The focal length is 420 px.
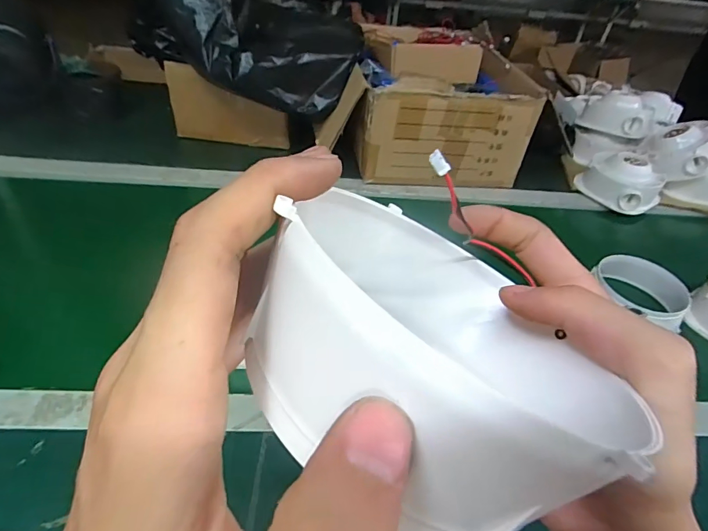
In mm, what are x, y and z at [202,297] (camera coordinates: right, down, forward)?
(-34, 7, 94)

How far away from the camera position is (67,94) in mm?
805

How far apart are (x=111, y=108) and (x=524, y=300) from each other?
0.94 metres

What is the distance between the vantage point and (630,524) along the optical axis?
0.475 feet

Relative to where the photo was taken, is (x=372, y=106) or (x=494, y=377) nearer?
(x=494, y=377)

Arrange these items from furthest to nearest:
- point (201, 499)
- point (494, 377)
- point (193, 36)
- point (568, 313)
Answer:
point (193, 36)
point (494, 377)
point (568, 313)
point (201, 499)

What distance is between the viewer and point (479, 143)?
0.72 m

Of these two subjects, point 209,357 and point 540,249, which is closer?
point 209,357

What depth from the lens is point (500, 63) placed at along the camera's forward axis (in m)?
0.80

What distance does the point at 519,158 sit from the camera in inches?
29.63

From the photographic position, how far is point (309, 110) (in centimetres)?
70.5

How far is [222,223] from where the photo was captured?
98 mm

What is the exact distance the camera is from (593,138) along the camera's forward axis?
2.822 ft

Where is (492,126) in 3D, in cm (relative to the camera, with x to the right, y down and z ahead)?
(23.0, -23.1, 70.0)

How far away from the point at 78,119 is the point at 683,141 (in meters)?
1.14

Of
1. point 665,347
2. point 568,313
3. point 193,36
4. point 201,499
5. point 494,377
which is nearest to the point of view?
point 201,499

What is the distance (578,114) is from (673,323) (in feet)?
1.78

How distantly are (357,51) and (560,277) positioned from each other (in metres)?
0.65

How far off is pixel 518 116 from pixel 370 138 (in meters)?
0.25

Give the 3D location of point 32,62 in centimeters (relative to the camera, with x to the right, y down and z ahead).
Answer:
(-58.6, -37.0, 76.7)

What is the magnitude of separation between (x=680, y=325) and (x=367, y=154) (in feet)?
1.69

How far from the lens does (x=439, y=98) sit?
2.152ft

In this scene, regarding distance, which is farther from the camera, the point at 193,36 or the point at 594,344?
the point at 193,36
